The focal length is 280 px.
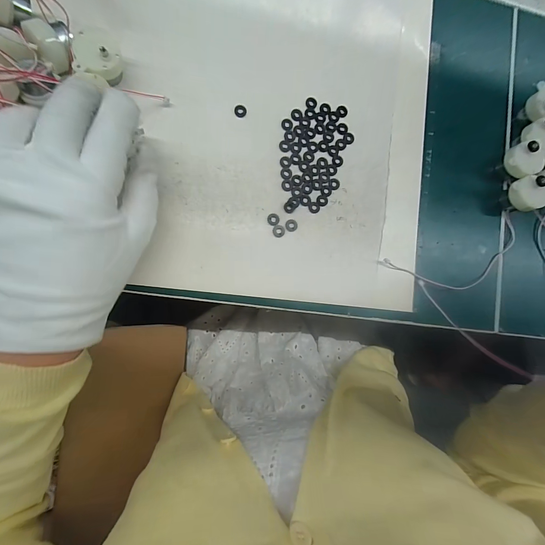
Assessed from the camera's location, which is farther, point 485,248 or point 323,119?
point 485,248

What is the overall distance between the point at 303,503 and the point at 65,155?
0.810 feet

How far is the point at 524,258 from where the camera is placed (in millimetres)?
303

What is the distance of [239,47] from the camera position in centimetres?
25.2

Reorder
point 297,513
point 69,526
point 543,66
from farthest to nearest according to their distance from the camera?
point 543,66, point 69,526, point 297,513

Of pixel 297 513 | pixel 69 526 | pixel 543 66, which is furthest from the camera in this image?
pixel 543 66

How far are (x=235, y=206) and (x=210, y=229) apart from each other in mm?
30

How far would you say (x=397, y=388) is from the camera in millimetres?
399

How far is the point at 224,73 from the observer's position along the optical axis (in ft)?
0.814

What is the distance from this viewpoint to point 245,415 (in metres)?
0.271

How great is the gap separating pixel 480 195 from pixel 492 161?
0.125ft

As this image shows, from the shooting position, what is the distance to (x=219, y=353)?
360mm

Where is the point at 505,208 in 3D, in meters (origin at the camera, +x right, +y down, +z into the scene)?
(0.234, -0.064, 0.295)

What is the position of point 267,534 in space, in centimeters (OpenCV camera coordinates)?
(-0.3, 14.9, 16.4)

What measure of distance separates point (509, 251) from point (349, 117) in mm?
210

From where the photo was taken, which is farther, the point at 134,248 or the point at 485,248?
the point at 485,248

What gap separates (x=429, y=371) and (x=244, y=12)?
1.021 meters

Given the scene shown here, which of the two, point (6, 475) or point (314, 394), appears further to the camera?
point (314, 394)

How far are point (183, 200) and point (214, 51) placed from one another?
0.450 feet

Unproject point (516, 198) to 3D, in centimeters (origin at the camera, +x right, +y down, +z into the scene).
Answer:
(23.2, -7.1, 27.9)

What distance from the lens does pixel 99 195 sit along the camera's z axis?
15.5cm

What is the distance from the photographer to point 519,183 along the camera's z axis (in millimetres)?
276

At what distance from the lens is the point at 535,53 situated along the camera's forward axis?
0.313 metres
